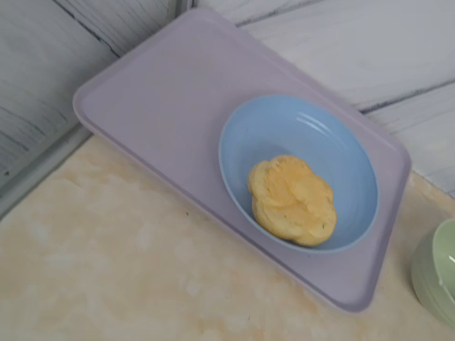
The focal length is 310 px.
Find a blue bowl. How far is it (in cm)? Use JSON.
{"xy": [275, 125], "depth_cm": 39.8}
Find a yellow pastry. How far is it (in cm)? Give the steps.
Location: (294, 211)
Edges: (284, 155), (299, 244)
Apparent size = √((299 - 284)² + (244 - 155)²) = 90 px
Actual size ≈ 8.7 cm
Distance from the camera = focal length · actual size / apparent size = 310 · 8.7 / 90 = 30.0 cm
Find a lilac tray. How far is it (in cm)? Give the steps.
Location: (159, 103)
Edges: (130, 52), (388, 240)
Apparent size = √((388 - 130)² + (240 - 52)²) = 319 px
Actual size ≈ 37.3 cm
Distance from the camera = focal length · actual size / apparent size = 310 · 37.3 / 319 = 36.2 cm
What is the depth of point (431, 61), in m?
0.367
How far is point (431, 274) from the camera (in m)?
0.305
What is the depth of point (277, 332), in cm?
29.4
